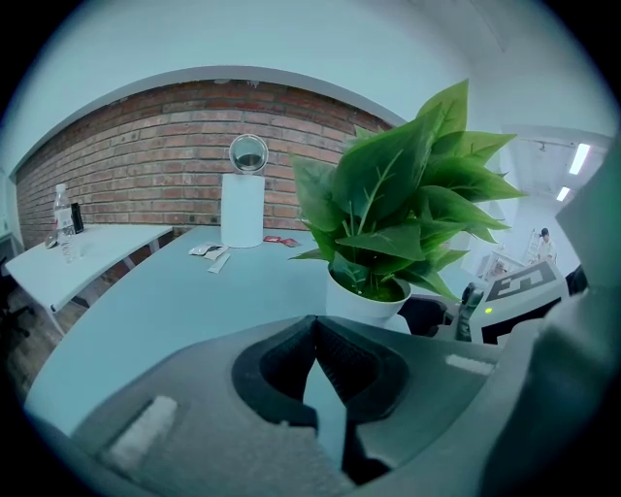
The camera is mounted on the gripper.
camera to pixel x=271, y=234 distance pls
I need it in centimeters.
58.5

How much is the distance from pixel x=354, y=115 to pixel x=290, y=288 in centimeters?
83.3

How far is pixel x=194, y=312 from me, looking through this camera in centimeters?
17.7

